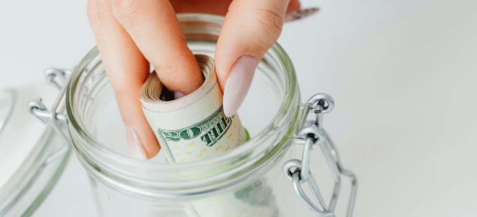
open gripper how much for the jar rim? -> 86 mm
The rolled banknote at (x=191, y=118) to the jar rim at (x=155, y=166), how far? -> 24 mm
